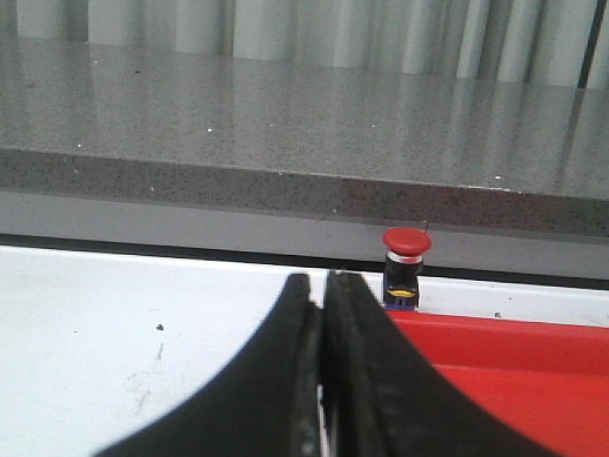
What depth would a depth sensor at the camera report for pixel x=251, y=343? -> Estimated at 93 millimeters.
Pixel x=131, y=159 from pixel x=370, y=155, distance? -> They're about 232 millimeters apart.
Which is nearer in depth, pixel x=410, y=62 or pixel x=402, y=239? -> I'd say pixel x=402, y=239.
